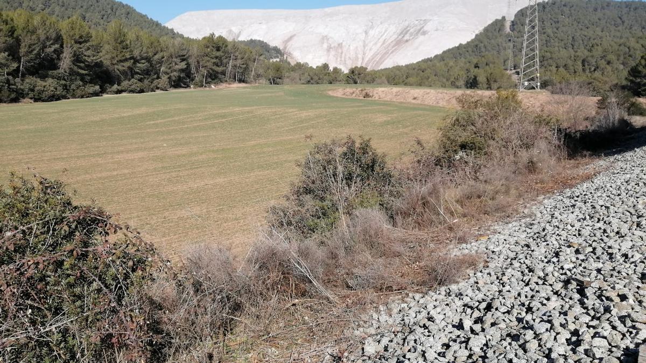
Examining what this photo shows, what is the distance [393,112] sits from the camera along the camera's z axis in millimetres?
50625

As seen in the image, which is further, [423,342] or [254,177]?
[254,177]

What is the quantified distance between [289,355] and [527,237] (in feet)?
20.3

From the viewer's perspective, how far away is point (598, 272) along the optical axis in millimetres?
7121

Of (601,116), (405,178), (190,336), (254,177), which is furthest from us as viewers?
(601,116)

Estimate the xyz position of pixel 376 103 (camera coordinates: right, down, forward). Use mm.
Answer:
(7301, -10748, 61438)

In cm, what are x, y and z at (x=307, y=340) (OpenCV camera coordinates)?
(-23, 241, 676)

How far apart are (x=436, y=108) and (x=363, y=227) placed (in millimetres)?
48125

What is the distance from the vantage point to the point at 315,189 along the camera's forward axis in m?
14.5

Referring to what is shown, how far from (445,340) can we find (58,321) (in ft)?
15.7

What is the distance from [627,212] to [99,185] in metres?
22.4

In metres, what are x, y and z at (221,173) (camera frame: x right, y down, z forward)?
(-5.76, -0.43, 25.34)

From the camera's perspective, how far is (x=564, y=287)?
6.78 meters

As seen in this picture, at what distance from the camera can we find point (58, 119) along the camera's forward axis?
1802 inches

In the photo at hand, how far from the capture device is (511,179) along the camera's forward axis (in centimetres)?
1580

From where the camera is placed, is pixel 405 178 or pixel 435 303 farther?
pixel 405 178

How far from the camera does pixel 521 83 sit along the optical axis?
191ft

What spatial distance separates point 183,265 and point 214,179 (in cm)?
1631

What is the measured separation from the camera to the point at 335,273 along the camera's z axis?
29.2 ft

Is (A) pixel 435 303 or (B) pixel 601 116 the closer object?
(A) pixel 435 303

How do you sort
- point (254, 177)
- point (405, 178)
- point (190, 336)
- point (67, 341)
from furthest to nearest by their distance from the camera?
point (254, 177), point (405, 178), point (190, 336), point (67, 341)

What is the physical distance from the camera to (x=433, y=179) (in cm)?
1473

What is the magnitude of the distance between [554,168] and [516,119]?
3.70m
